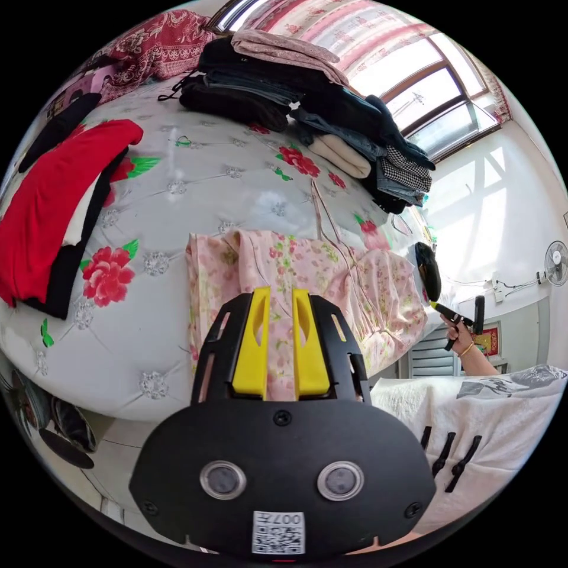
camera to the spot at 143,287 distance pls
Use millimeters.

150

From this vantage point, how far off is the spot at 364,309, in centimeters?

33.1

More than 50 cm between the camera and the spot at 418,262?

yes

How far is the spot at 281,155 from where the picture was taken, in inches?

14.5

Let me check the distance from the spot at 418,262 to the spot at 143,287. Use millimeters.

1061

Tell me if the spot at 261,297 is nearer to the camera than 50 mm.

no

